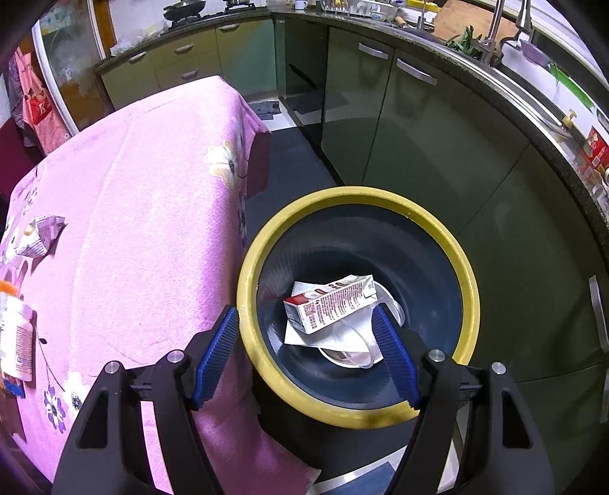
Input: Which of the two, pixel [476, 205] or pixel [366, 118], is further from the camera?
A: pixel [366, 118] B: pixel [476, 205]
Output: A
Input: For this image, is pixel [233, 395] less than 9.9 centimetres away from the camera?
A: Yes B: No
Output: B
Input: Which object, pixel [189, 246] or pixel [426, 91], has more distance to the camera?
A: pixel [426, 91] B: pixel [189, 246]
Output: A
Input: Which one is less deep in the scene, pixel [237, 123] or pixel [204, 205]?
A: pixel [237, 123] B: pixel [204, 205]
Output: B
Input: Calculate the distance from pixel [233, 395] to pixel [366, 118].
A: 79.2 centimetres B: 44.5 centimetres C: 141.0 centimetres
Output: A
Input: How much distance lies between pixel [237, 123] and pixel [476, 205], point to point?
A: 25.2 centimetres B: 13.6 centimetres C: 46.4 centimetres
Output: C
